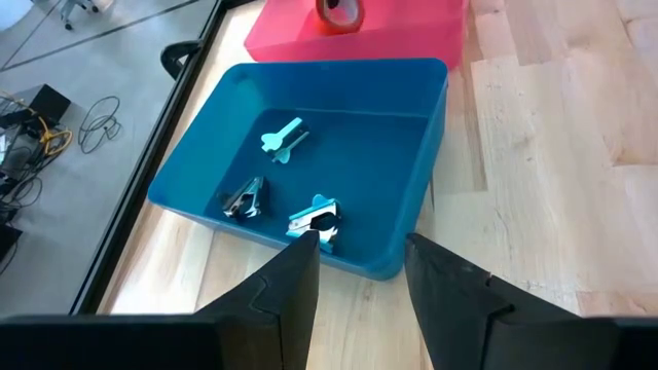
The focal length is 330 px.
In this photo, is the teal bin located at (368, 103) on the right or the left side of the gripper?
right
Which way, right or left, must a person slide the metal-jawed stapler remover located at (319, 217) in this image to put it in line with the gripper?
right
Should the gripper move down or up in the image to stay away from the teal bin located at (368, 103)?
down
